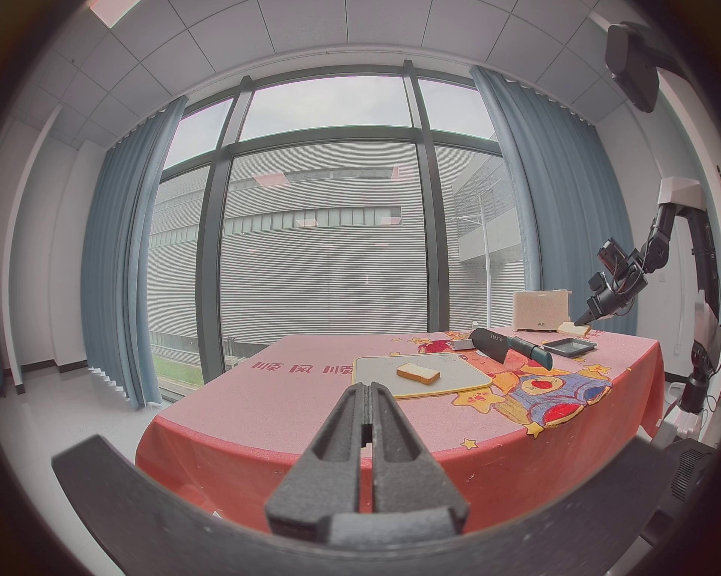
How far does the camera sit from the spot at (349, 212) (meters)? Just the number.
1.183

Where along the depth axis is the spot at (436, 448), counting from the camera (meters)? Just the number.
0.166

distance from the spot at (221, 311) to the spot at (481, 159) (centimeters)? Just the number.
211.6

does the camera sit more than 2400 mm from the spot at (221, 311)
no

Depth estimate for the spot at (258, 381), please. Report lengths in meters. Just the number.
0.329

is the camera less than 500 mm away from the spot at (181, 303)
no

